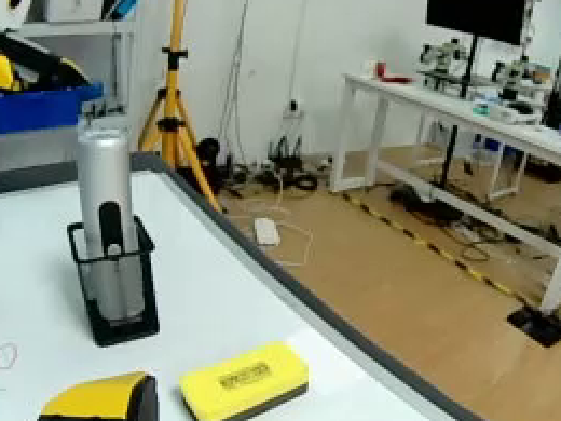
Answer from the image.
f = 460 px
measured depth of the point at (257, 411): 35.7cm
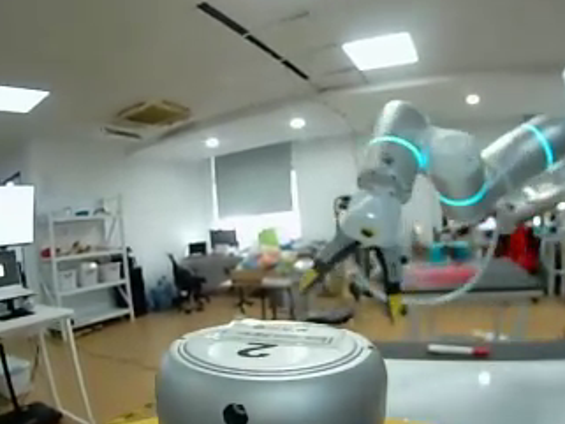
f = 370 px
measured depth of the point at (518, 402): 44.4cm
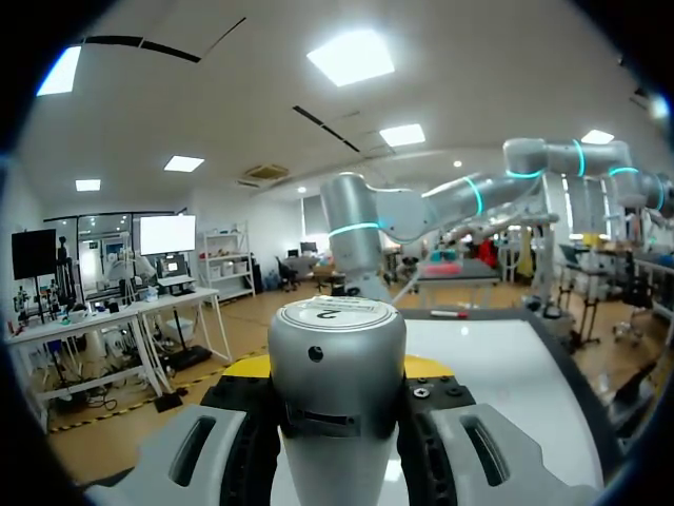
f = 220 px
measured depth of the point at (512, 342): 44.7cm
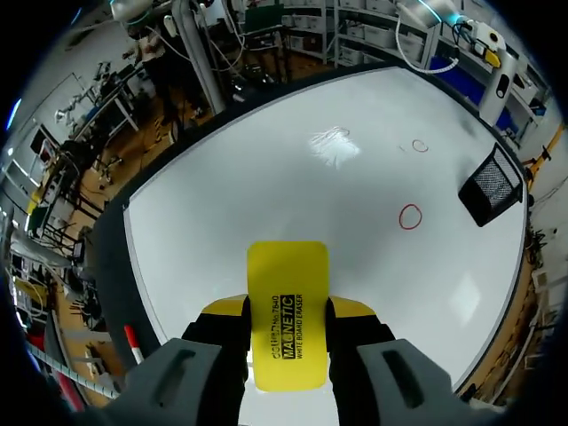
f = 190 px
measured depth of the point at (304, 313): 9.1cm
